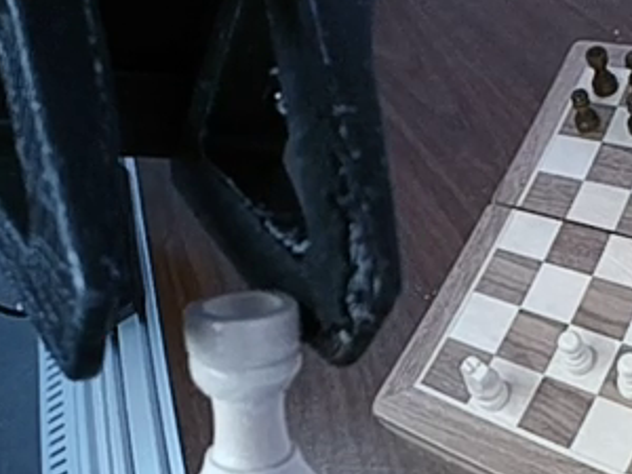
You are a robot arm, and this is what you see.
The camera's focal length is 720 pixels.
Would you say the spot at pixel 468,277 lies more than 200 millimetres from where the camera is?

yes

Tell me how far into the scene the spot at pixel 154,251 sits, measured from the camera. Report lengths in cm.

59.8 centimetres

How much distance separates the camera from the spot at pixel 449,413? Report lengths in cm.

35.9 centimetres

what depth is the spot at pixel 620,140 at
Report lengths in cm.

40.0 centimetres

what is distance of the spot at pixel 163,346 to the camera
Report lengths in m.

0.524 metres

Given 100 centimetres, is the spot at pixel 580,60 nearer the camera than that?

yes

